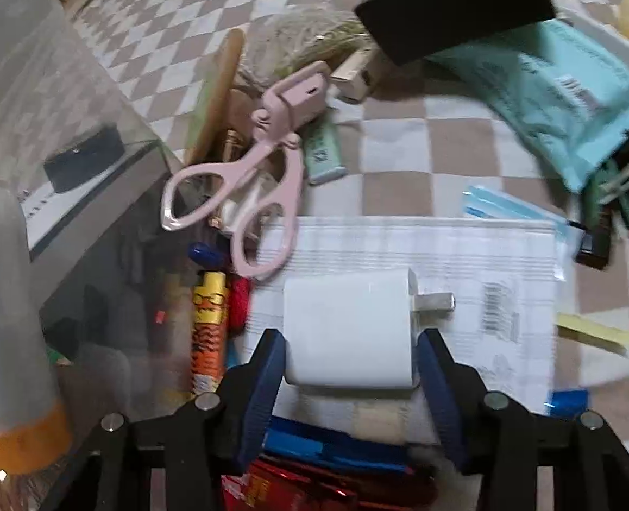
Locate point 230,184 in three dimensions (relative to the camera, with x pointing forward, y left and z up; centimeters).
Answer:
(16.5, 4.3, 3.6)

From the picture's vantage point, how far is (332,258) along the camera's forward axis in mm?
160

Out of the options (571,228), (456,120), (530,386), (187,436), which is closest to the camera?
(187,436)

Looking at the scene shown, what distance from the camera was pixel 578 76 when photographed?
0.117 meters

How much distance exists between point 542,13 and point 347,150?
0.140m

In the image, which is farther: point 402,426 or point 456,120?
point 456,120

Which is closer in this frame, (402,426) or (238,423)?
(238,423)

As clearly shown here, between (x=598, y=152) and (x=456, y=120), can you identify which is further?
(x=456, y=120)

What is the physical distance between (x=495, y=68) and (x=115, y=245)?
21.9 cm

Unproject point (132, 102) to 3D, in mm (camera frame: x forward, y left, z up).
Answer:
(276, 188, 152)

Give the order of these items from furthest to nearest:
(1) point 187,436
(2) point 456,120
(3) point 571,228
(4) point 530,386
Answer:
(2) point 456,120 → (3) point 571,228 → (4) point 530,386 → (1) point 187,436

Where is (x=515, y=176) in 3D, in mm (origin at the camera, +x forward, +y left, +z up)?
(156, -110, 44)

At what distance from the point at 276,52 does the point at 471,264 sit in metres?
0.195

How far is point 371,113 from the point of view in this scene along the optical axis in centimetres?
19.5

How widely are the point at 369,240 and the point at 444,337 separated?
0.056 m

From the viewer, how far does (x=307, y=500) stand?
127 millimetres

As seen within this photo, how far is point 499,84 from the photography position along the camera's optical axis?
0.151 m

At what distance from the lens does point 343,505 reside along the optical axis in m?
0.126

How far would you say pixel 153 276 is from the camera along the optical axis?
0.158m

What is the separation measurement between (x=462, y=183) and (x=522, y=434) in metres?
0.140

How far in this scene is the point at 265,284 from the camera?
17.0 cm

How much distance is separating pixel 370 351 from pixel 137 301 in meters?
0.111

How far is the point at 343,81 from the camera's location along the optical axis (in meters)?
0.193
